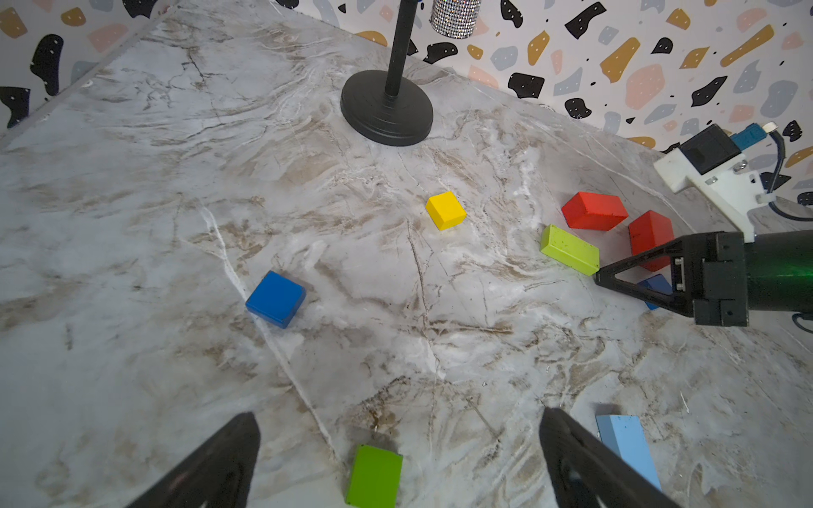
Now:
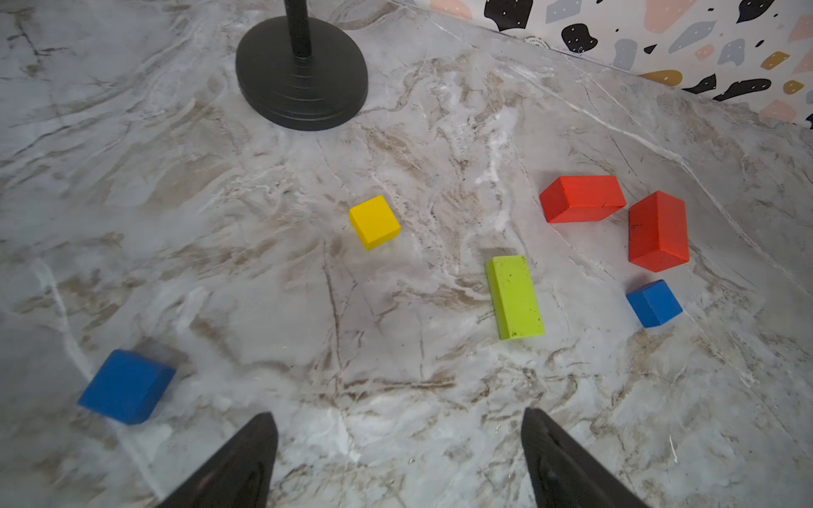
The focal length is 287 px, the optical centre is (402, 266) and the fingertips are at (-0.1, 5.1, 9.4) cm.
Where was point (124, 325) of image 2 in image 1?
[267, 260]
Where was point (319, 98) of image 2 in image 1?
[402, 123]
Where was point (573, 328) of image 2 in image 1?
[597, 304]
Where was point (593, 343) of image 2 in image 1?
[613, 316]
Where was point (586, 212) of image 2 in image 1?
[599, 220]
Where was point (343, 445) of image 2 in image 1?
[432, 365]
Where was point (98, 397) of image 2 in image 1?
[260, 301]
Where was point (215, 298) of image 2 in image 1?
[331, 249]
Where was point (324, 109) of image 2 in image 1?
[405, 131]
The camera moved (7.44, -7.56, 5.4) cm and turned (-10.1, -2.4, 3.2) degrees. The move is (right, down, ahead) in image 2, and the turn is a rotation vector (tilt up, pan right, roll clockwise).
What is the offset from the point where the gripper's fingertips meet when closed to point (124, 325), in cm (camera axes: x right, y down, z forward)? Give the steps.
Same point in image 1: (267, 260)
Lens distortion: small
With the camera's turn undone = (267, 260) rotated by (10.1, 2.4, -3.2) degrees = (278, 217)
Disparity in x = 278 − 124 = 154 px
Pixels from centre = 278 − 402 = -124 px
Depth = (focal length × move right − pixels from centre × move ahead) ÷ disparity = (287 × 7.44 − (-124) × 5.4) ÷ 154 = (2135.28 − (-669.6)) ÷ 154 = 2804.88 ÷ 154 = 18.2 cm
Right of the camera ≈ -17.6 cm
Down from the camera ≈ 3.5 cm
Offset = (right, down, depth) − fingertips = (-17.6, 3.5, 18.2) − (-0.1, 5.1, 9.4) = (-17.5, -1.6, 8.8) cm
Between the fingers? no
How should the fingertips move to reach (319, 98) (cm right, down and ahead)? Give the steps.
Same point in image 1: (402, 123)
Lens distortion: small
With the camera's turn undone = (402, 123) rotated by (10.1, 2.4, -3.2) degrees = (404, 53)
Disparity in x = 404 − 319 = 85 px
Pixels from centre = 404 − 402 = 2 px
Depth = (focal length × move right − pixels from centre × move ahead) ÷ disparity = (287 × 7.44 − 2 × 5.4) ÷ 85 = (2135.28 − 10.8) ÷ 85 = 2124.48 ÷ 85 = 25.0 cm
Right of the camera ≈ -7.2 cm
Down from the camera ≈ -13.7 cm
Offset = (right, down, depth) − fingertips = (-7.2, -13.7, 25.0) − (-0.1, 5.1, 9.4) = (-7.1, -18.8, 15.6) cm
Between the fingers? no
